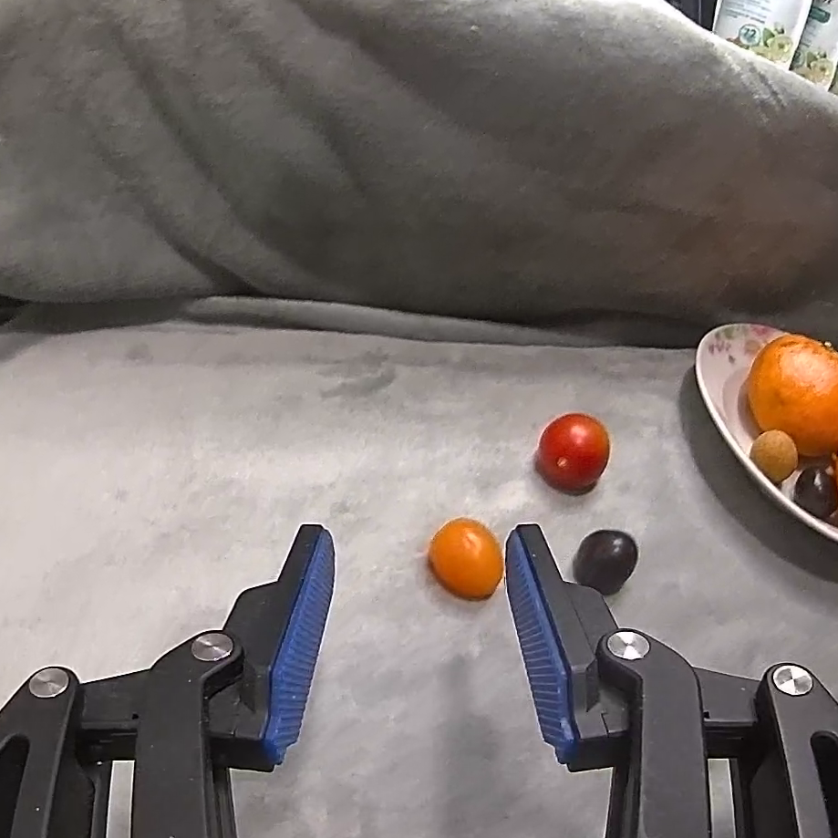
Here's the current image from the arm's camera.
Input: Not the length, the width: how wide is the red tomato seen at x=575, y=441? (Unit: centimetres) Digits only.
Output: 3.1
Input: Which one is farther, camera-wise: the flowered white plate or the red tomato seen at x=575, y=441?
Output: flowered white plate
